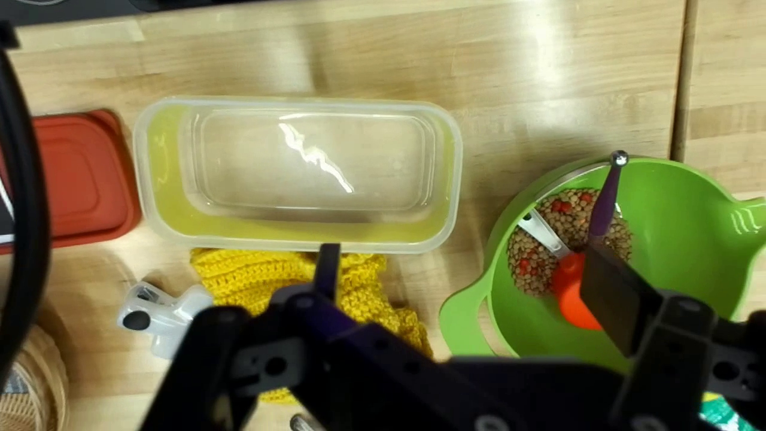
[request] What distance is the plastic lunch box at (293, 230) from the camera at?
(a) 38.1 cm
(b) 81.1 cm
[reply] a
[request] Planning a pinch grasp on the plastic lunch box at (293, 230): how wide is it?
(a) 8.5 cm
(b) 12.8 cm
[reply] b
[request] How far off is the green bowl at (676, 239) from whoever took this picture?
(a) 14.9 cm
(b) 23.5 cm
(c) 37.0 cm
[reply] c
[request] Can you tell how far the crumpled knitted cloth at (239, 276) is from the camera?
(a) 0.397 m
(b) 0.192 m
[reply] a
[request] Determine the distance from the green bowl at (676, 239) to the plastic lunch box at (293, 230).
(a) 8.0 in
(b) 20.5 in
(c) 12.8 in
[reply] c
